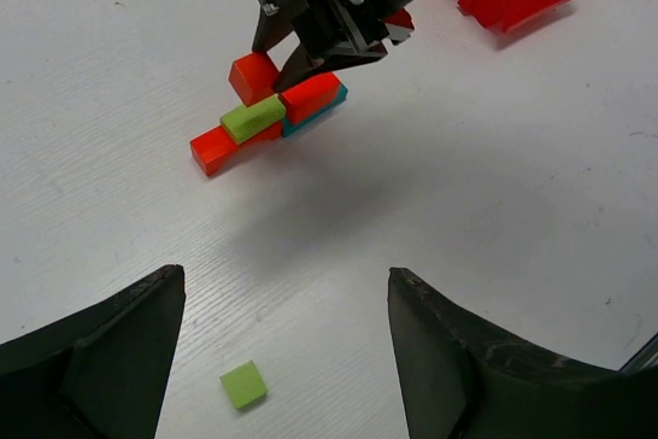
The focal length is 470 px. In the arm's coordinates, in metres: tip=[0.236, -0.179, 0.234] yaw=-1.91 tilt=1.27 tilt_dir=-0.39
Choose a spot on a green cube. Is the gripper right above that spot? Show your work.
Green cube: pixel (244, 385)
Going straight down, the gripper lands at: (251, 357)
Error right in the picture ≈ -0.005 m
Error up in the picture ≈ -0.021 m
Picture right, in the arm's axes = (cos(yaw), sin(yaw)) = (cos(-1.91), sin(-1.91)) = (-0.333, -0.943)
Picture up, in the arm's axes = (-sin(yaw), cos(yaw)) = (0.943, -0.333)
Move = error right × picture right + error up × picture up = -0.005 × (-0.333, -0.943) + (-0.021) × (0.943, -0.333) = (-0.018, 0.012) m
Target = tip + move = (0.236, -0.179) + (-0.018, 0.012) = (0.218, -0.167) m
Distance to move = √((-0.018)² + 0.012²) = 0.022 m
Lined up (within 0.02 m)? 0.022 ≥ 0.02, so no
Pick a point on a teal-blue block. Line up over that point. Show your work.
Teal-blue block: pixel (289, 129)
Going straight down, the gripper lands at: (251, 357)
Error right in the picture ≈ 0.024 m
Error up in the picture ≈ 0.192 m
Picture right, in the arm's axes = (cos(yaw), sin(yaw)) = (cos(-1.91), sin(-1.91)) = (-0.333, -0.943)
Picture up, in the arm's axes = (-sin(yaw), cos(yaw)) = (0.943, -0.333)
Move = error right × picture right + error up × picture up = 0.024 × (-0.333, -0.943) + 0.192 × (0.943, -0.333) = (0.173, -0.087) m
Target = tip + move = (0.236, -0.179) + (0.173, -0.087) = (0.409, -0.266) m
Distance to move = √(0.173² + (-0.087)²) = 0.194 m
Lined up before the move (within 0.02 m)? 0.194 ≥ 0.02, so no
